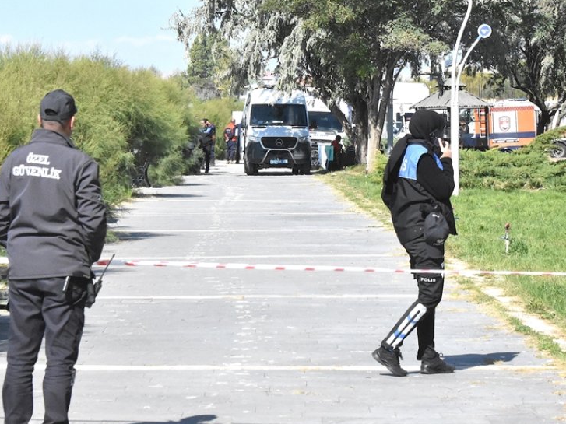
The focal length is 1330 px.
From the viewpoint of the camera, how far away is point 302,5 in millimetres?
42693

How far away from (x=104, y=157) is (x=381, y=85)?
27.0 m

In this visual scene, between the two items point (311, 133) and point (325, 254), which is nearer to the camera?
point (325, 254)

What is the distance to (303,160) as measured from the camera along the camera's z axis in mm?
46427

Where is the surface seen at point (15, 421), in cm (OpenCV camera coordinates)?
(-126, 99, 629)

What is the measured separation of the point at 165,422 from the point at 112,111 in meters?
20.4

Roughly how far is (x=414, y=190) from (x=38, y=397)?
277cm

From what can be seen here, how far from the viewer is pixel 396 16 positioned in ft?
141

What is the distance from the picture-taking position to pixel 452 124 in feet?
97.7

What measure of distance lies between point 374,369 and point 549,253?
26.0 ft

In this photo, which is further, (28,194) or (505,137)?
(505,137)

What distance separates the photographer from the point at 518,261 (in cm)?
1514

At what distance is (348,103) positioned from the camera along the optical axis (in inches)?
1973

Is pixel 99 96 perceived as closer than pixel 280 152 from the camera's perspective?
Yes

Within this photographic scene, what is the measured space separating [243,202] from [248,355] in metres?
19.5

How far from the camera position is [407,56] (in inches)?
1739

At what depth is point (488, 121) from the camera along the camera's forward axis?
5878 cm

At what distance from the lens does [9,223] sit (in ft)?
21.2

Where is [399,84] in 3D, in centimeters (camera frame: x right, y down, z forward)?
(655, -716, 7425)

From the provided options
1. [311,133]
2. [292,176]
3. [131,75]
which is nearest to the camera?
[131,75]

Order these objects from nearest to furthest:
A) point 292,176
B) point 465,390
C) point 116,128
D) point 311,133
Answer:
point 465,390, point 116,128, point 292,176, point 311,133

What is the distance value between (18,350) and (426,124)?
3500mm

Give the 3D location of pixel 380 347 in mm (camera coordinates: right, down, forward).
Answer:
(640, 891, 8712)
